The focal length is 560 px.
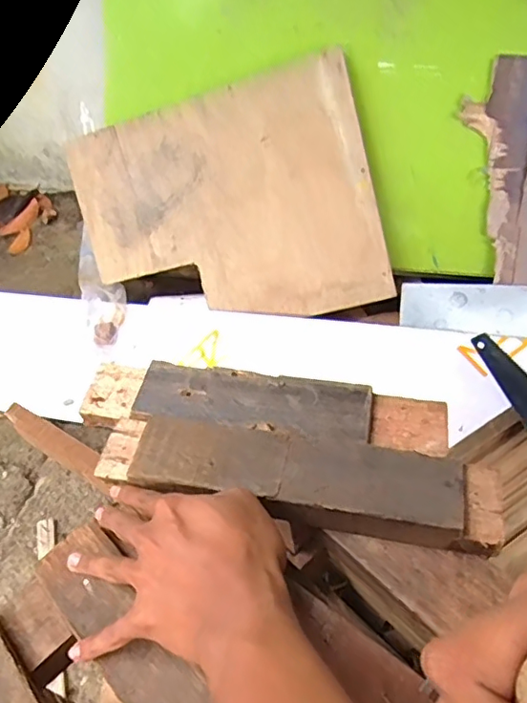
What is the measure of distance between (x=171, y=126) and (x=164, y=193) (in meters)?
0.110

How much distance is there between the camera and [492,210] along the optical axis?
2.979ft

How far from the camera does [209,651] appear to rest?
0.302m

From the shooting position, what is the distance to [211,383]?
0.479 metres

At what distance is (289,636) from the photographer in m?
0.267

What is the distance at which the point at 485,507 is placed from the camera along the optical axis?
1.298ft

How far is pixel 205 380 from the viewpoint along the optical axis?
48.1 centimetres

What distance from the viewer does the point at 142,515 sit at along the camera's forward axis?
40.7 centimetres

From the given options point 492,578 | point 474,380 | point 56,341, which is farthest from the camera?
point 56,341

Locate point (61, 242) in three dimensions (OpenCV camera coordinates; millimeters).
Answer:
(-449, -243, 1249)

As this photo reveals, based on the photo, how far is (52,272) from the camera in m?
1.190

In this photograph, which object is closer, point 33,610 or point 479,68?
point 33,610

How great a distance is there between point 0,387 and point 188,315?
0.364 m

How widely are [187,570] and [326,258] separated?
2.253ft

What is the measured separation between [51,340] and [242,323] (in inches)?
14.04

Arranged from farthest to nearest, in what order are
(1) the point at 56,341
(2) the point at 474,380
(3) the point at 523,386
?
(1) the point at 56,341
(2) the point at 474,380
(3) the point at 523,386

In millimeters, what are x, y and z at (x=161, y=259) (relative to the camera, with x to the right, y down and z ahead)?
(-183, -166, 1011)

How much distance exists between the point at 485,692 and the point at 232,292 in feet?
2.877

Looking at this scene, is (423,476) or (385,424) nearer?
(423,476)

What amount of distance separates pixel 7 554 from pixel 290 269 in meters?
0.634

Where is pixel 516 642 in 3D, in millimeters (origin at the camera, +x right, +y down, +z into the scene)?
(67, 77, 148)

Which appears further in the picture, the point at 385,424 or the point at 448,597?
the point at 385,424

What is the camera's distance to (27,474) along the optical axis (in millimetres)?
922
